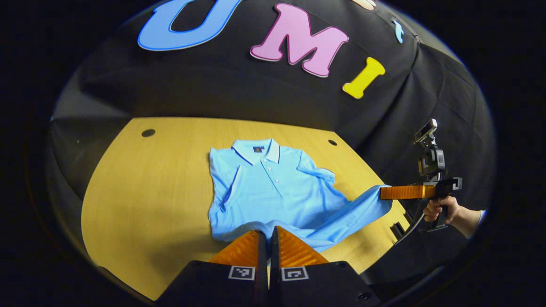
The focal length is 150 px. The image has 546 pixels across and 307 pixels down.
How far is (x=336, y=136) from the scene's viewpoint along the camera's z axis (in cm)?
87.8

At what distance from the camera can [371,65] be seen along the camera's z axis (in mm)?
491

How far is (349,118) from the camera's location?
78.5 centimetres

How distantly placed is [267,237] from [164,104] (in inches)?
23.17

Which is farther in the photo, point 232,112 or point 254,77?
point 232,112

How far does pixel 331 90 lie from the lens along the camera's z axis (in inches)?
23.39

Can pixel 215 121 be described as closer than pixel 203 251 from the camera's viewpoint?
No

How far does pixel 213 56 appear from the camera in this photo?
1.151ft

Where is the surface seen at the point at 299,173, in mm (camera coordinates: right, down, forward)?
(83, 71, 465)

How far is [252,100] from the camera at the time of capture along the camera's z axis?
55.0 centimetres

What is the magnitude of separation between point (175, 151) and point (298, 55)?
0.547m

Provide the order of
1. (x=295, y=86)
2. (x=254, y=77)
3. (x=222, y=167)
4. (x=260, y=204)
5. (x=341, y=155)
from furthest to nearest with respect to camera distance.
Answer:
(x=341, y=155) → (x=295, y=86) → (x=254, y=77) → (x=222, y=167) → (x=260, y=204)

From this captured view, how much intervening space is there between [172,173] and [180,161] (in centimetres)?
5.5

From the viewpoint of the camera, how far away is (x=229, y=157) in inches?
17.48

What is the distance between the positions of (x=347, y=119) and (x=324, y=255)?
79.6 centimetres

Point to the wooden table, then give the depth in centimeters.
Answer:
(158, 185), 27.8 centimeters

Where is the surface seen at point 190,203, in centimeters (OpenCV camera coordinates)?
(-17.9, 12.2, 27.5)

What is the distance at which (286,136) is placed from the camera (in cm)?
65.4
